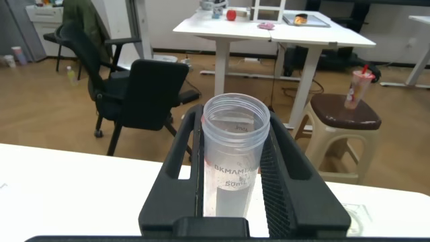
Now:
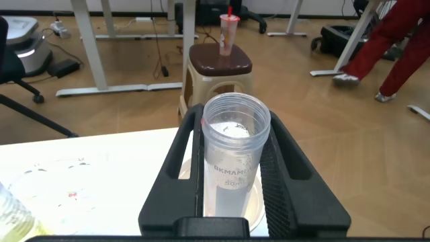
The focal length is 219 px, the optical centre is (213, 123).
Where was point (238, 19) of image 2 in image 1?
[372, 76]
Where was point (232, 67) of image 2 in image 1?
[358, 122]
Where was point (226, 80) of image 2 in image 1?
[350, 133]
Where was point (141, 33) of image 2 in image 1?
[249, 73]
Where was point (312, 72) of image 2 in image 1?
out of view
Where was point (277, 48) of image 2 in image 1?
[392, 100]
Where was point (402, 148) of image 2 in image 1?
out of view
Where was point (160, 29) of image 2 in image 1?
[265, 69]
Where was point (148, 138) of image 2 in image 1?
[345, 191]
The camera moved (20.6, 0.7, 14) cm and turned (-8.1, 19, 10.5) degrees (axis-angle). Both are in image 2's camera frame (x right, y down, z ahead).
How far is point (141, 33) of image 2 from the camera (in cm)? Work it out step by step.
Match in image 1: (249, 73)
Lens distortion: small
With the camera's turn undone = (249, 73) rotated by (8.1, -19, -10.5) degrees = (163, 39)
Parallax in x = 163 - 141 = 22 px
Pixels from centre = 163 - 213 = -50 px
Depth = (focal length * move right - pixels from centre * move ahead) / parallax = (219 * 20.6 - (-50) * 14) / 22 = (4511.4 - (-700)) / 22 = 5211.4 / 22 = 236.9 cm
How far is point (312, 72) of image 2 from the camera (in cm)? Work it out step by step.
Match in image 1: out of view, so can't triangulate
Estimated depth: about 198.8 cm
